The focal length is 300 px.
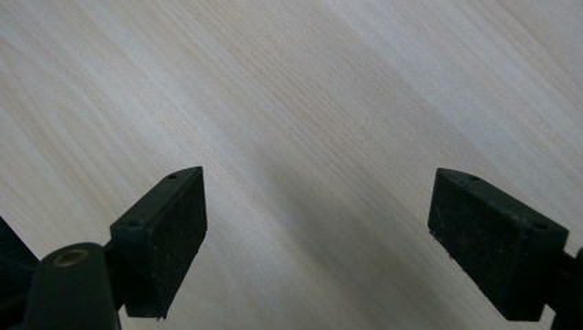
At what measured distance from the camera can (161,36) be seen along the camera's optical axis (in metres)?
0.140

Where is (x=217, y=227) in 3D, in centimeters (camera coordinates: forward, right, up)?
(13.9, -3.4, -2.9)

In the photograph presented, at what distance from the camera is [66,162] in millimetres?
148

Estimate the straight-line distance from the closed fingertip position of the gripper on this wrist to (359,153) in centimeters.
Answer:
3.0

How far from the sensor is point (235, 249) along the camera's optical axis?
5.43 inches

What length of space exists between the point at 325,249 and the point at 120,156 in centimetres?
10.7

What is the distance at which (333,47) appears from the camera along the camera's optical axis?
130mm

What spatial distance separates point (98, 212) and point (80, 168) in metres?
0.024

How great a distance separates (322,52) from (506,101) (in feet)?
0.259

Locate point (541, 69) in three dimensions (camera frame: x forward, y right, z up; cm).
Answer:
(12.0, 10.1, 3.9)

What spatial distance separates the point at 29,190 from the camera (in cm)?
15.0

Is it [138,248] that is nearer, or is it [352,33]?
[138,248]

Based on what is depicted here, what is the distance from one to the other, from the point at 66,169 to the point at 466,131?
18.8cm

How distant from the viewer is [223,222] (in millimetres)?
138

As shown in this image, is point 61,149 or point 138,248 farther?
point 61,149

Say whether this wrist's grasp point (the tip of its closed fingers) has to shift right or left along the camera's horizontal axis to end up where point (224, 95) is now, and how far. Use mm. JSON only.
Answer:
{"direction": "left", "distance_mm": 39}

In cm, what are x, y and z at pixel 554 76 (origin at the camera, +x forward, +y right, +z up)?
(11.9, 10.6, 3.6)

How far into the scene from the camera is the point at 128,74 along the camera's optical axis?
0.143 metres

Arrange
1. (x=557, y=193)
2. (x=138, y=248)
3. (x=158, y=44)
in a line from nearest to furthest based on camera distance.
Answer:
(x=138, y=248) → (x=557, y=193) → (x=158, y=44)

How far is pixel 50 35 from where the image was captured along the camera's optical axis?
14.7 cm

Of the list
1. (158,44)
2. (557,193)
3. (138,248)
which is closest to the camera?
(138,248)

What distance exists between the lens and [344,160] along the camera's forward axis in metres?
0.131

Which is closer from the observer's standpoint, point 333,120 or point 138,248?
point 138,248

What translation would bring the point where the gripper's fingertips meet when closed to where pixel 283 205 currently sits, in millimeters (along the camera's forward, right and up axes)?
(22, -12, -12)

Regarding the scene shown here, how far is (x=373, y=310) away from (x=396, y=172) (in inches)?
2.41

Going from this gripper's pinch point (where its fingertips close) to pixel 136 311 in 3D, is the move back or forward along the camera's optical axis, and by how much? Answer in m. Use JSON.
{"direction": "back", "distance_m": 0.047}
